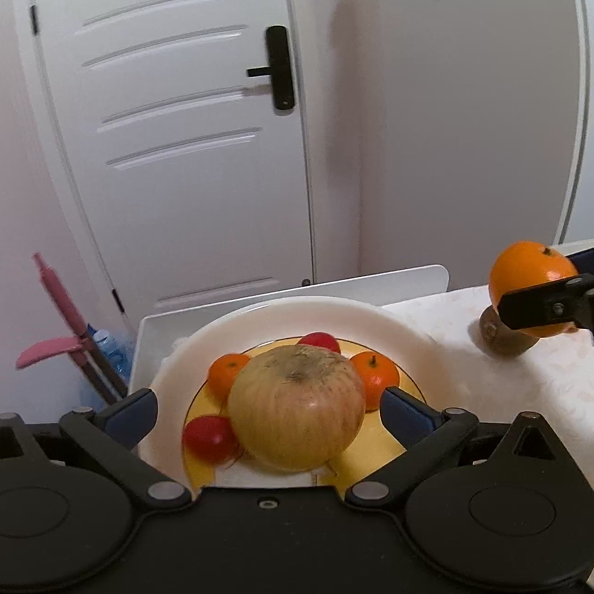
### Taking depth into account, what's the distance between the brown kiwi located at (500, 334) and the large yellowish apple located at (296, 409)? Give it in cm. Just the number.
18.5

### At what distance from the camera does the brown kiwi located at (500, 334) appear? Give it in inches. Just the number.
8.9

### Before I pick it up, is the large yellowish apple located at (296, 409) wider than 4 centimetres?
Yes.

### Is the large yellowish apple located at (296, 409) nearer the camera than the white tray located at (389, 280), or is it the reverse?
large yellowish apple

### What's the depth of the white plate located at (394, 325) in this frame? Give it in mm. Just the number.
240

